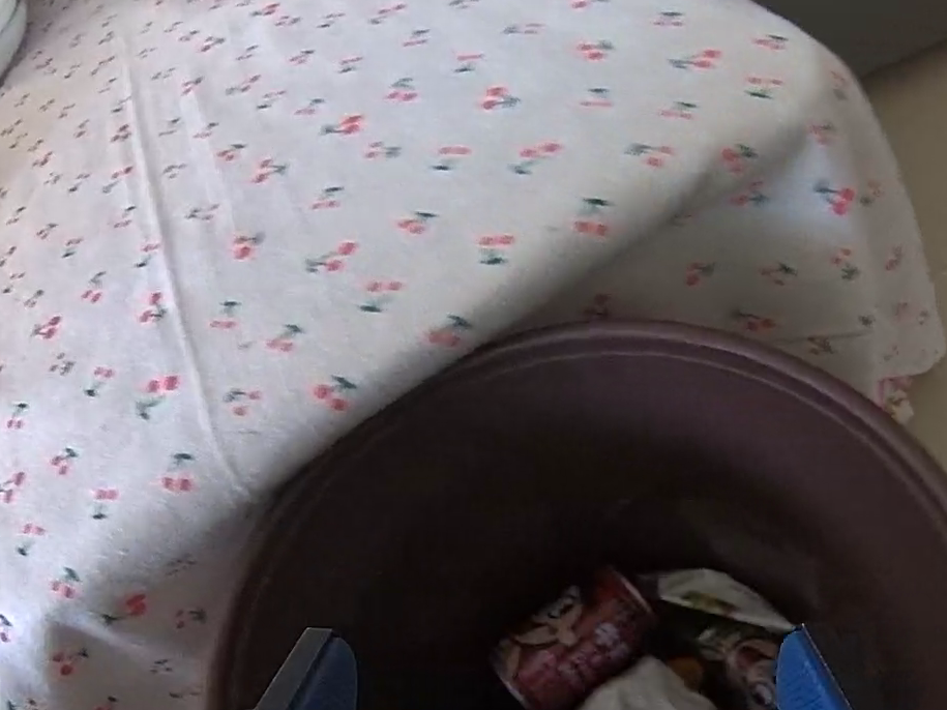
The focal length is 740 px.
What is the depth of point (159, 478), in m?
0.216
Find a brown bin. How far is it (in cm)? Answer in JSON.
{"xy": [559, 453], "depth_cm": 29.9}
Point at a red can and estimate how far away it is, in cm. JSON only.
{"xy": [576, 640], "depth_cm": 39.4}
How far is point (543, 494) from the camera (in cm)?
32.3
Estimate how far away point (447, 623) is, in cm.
35.9
